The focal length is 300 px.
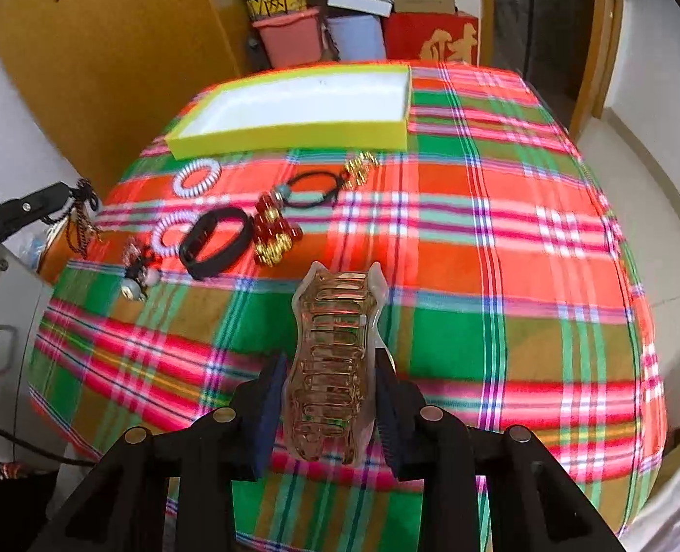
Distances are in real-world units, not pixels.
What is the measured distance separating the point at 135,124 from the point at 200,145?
757 millimetres

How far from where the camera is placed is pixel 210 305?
0.651 ft

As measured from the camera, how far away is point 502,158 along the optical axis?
0.238 metres

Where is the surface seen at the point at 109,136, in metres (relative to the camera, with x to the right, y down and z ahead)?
(-0.796, -0.497, 0.730)

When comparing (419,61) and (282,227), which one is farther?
(419,61)

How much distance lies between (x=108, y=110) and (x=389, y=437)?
1.119 meters

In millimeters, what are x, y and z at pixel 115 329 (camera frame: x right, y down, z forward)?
(-190, 45, 200)

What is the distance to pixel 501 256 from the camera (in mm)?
187

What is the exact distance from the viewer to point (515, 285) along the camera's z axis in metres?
0.175

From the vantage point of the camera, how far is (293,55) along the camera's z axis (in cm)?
82.2

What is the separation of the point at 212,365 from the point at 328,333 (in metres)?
0.102

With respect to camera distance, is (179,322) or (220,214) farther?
(220,214)

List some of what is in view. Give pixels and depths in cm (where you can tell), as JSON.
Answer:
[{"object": "black wristband", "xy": [214, 243], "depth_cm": 22.9}, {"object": "red-and-gold bead bracelet", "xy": [275, 233]}, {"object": "black cord", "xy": [314, 189]}, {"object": "gold trinket", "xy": [361, 170], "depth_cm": 24.9}, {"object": "plaid-covered table", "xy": [497, 228], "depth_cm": 19.9}]

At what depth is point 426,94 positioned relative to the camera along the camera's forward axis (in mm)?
317

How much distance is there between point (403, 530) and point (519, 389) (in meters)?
0.101

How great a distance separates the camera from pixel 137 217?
27.1 centimetres

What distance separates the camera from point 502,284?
6.96 inches

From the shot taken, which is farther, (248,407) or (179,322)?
(179,322)
